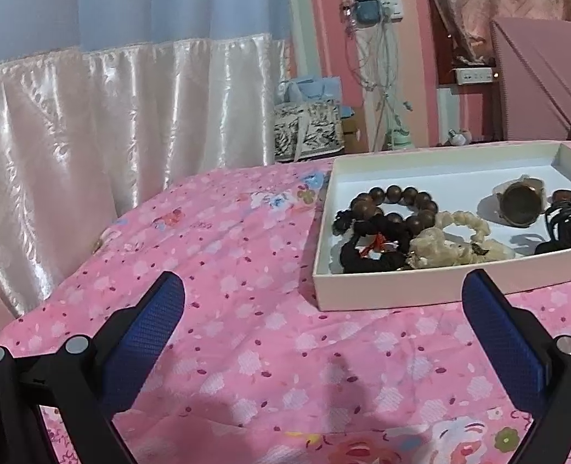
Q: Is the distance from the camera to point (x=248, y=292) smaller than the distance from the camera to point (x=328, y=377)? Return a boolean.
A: false
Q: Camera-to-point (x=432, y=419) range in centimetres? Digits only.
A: 14.8
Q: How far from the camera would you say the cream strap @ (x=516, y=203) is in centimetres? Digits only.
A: 26.4
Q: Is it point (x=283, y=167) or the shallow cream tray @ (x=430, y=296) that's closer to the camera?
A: shallow cream tray @ (x=430, y=296)
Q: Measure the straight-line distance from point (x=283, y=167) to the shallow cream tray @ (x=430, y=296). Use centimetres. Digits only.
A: 35.7
